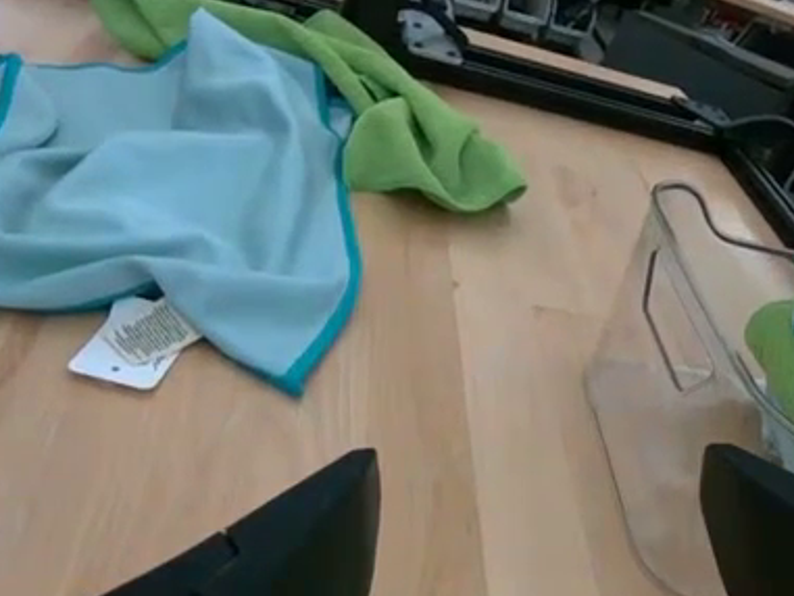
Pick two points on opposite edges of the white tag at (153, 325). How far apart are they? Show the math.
Real span ≈ 2.9 cm
Edges: (123, 356), (172, 307)
Span in pixels = √((172 - 123)² + (356 - 307)²) = 69 px
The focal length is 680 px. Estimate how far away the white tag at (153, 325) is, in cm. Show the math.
Distance from the camera = focal length · real span / span in pixels = 680 · 2.9 / 69 = 28.6 cm
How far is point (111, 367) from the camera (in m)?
0.275
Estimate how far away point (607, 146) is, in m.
0.617
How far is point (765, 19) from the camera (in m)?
2.140
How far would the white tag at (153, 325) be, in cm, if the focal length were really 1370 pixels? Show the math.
Distance from the camera = focal length · real span / span in pixels = 1370 · 2.9 / 69 = 57.6 cm
